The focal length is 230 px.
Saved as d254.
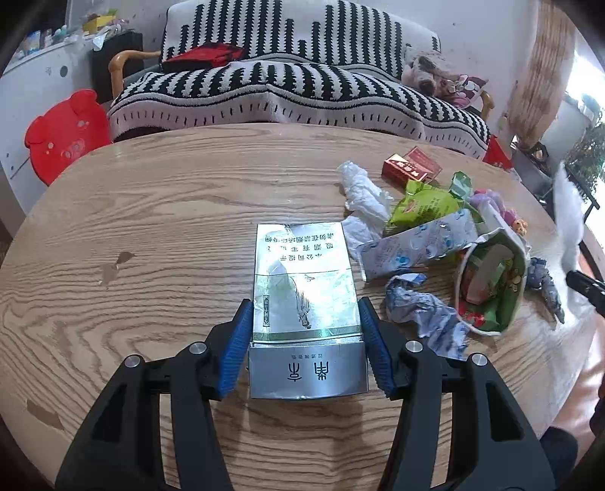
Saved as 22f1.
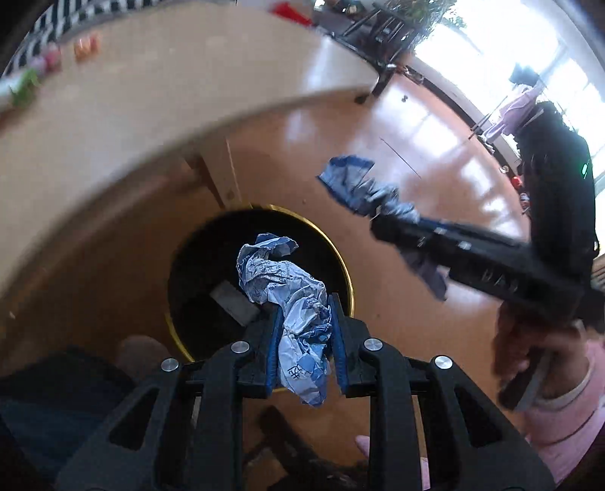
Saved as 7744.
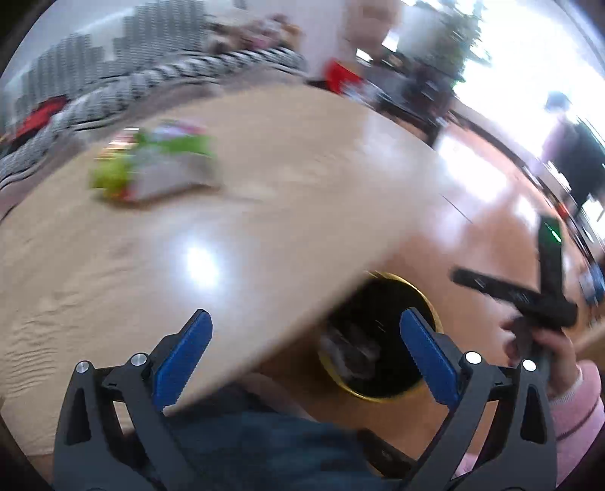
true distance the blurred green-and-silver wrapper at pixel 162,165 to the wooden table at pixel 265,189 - 12.9 cm.
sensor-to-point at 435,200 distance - 29.8 cm.
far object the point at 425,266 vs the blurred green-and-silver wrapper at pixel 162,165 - The point at 425,266.
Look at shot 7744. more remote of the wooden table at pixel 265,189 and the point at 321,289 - The wooden table at pixel 265,189.
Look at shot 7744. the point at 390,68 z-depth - 178.3 cm.
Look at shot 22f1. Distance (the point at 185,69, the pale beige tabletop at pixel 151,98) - 4.7 cm.
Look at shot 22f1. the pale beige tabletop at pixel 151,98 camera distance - 10.0 cm.
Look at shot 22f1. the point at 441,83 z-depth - 204.6 cm.
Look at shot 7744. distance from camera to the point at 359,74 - 182.9 cm.
